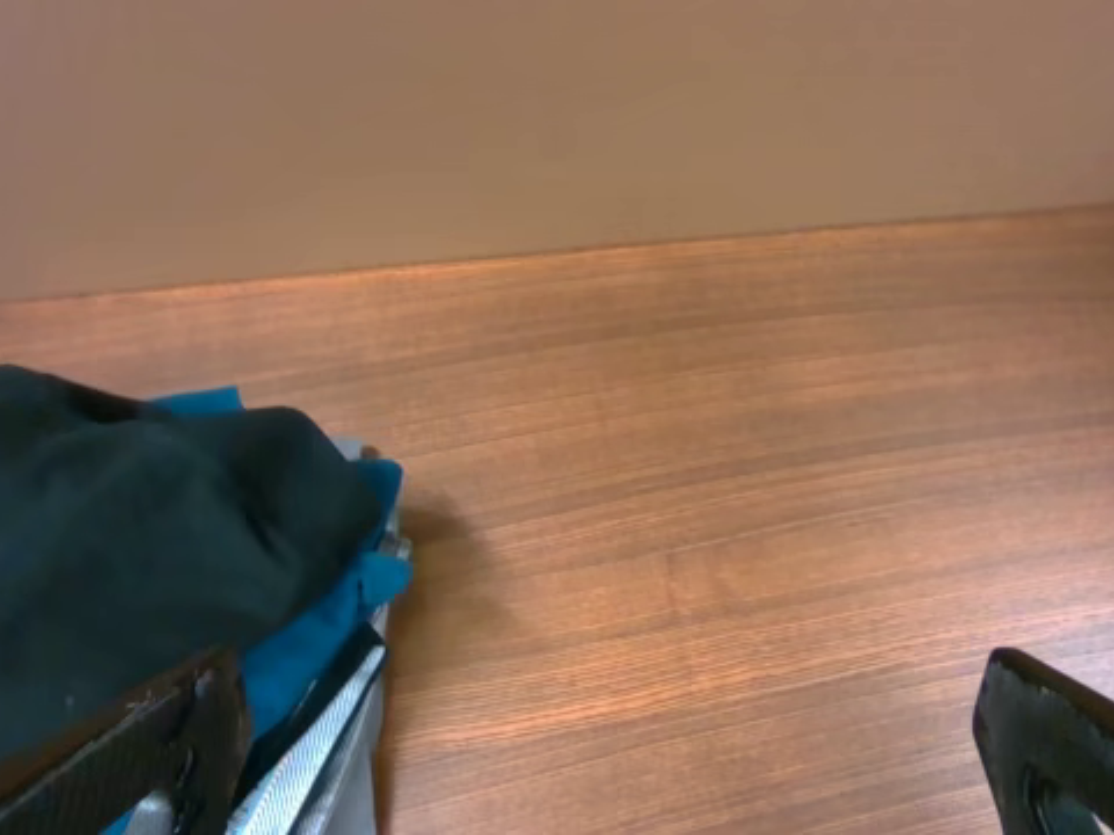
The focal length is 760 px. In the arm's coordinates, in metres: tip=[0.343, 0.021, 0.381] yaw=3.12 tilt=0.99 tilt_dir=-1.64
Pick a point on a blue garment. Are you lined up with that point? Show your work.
Blue garment: at (284, 662)
Going straight down, the gripper lands at: (566, 822)
Offset right in the picture ≈ -0.132 m
Offset up in the picture ≈ 0.057 m
Picture right, in the arm's axes = (cos(yaw), sin(yaw)) = (cos(3.12), sin(3.12)) = (-1.000, 0.022)
Picture up, in the arm's axes = (-sin(yaw), cos(yaw)) = (-0.022, -1.000)
Move = offset right * picture right + offset up * picture up = -0.132 * (-1.000, 0.022) + 0.057 * (-0.022, -1.000) = (0.131, -0.060) m
New position = tip + move = (0.343, 0.021) + (0.131, -0.060) = (0.474, -0.039) m
Distance to move = sqrt(0.131^2 + (-0.060)^2) = 0.144 m
Lined up (within 0.02 m)? 0.144 >= 0.02, so no
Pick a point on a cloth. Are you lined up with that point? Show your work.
Cloth: at (114, 534)
Going straight down, the gripper lands at: (566, 822)
Offset right in the picture ≈ -0.196 m
Offset up in the picture ≈ 0.096 m
Picture right, in the arm's axes = (cos(yaw), sin(yaw)) = (cos(3.12), sin(3.12)) = (-1.000, 0.022)
Picture up, in the arm's axes = (-sin(yaw), cos(yaw)) = (-0.022, -1.000)
Move = offset right * picture right + offset up * picture up = -0.196 * (-1.000, 0.022) + 0.096 * (-0.022, -1.000) = (0.194, -0.100) m
New position = tip + move = (0.343, 0.021) + (0.194, -0.100) = (0.537, -0.079) m
Distance to move = sqrt(0.194^2 + (-0.100)^2) = 0.218 m
Lined up (within 0.02 m)? 0.218 >= 0.02, so no
